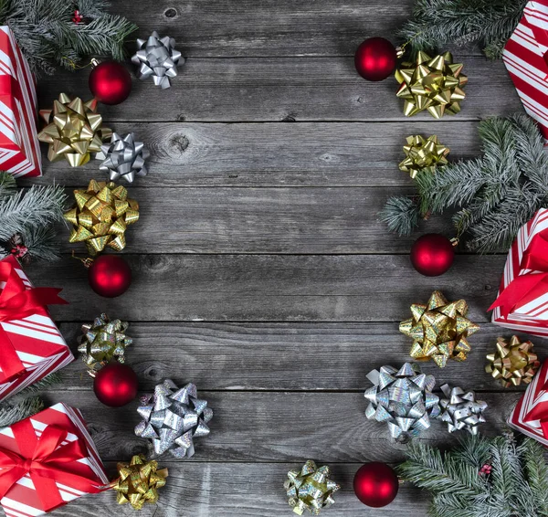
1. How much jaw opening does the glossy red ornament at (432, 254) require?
60 mm
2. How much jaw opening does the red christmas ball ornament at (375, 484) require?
60 mm
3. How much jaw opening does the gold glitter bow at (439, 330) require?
103 mm
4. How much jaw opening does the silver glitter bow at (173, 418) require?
98 mm
